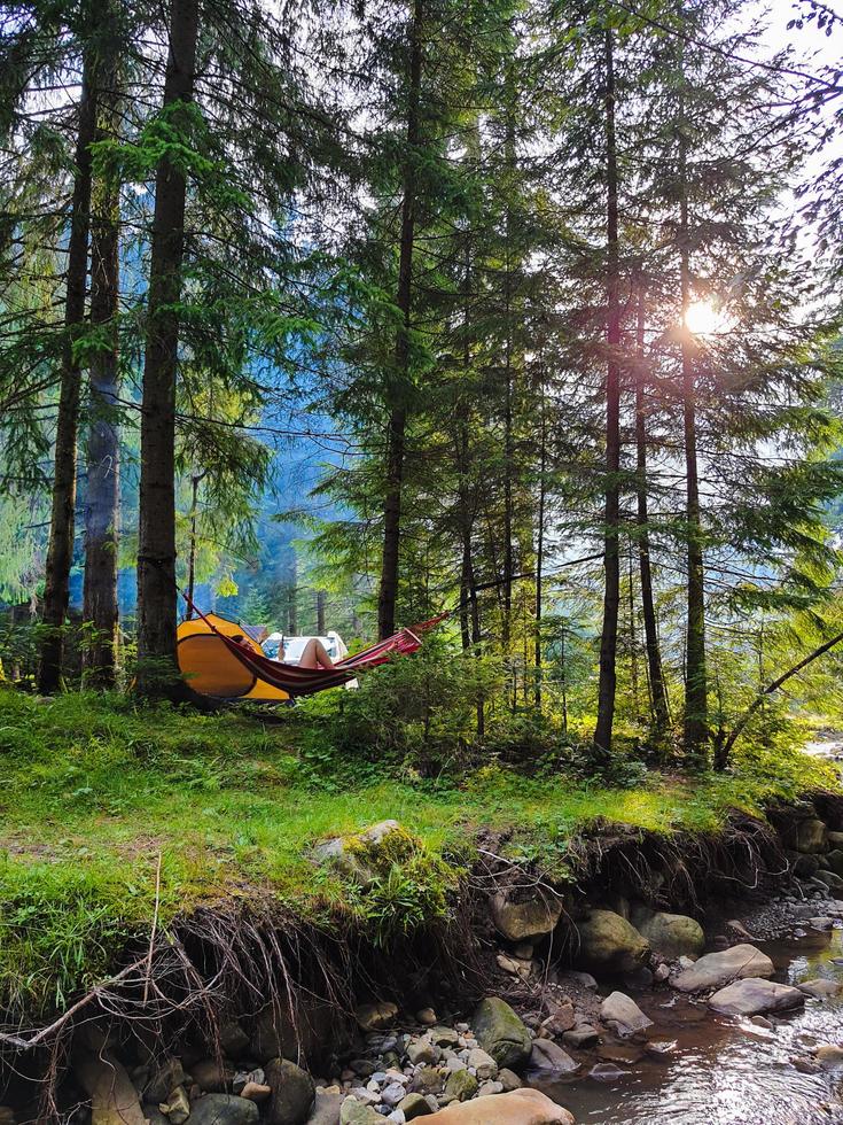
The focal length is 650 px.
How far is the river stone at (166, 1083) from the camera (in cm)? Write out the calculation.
Opposite edges: (143, 1100), (182, 1063)
Real span ≈ 18.7 cm
Span in the image = sqrt((182 - 143)^2 + (1100 - 1063)^2) = 54 px
Distance from the camera = focal length * real span / span in the image = 650 * 18.7 / 54 = 225.1 cm
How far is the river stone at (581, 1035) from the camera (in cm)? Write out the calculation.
Opposite edges: (562, 1035), (599, 1035)
Real span ≈ 17.4 cm
Span in the image = 599 - 562 = 37 px
Distance from the camera = focal length * real span / span in the image = 650 * 17.4 / 37 = 305.7 cm
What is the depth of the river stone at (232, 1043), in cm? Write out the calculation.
Opposite edges: (235, 1021), (235, 1060)
Real span ≈ 14.6 cm
Span in the image = 1060 - 1021 = 39 px
Distance from the camera = focal length * real span / span in the image = 650 * 14.6 / 39 = 243.3 cm
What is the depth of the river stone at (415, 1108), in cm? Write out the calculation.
Opposite edges: (399, 1110), (426, 1099)
Real span ≈ 10.8 cm
Span in the image = sqrt((426 - 399)^2 + (1110 - 1099)^2) = 29 px
Distance from the camera = focal length * real span / span in the image = 650 * 10.8 / 29 = 242.1 cm
